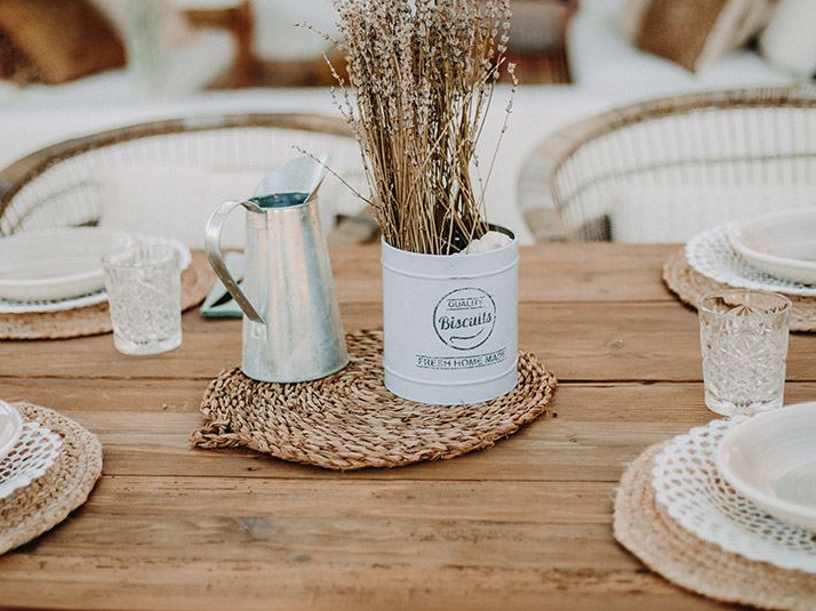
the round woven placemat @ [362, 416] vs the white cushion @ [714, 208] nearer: The round woven placemat.
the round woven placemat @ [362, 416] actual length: 0.35 m.
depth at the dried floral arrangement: 1.69 m.
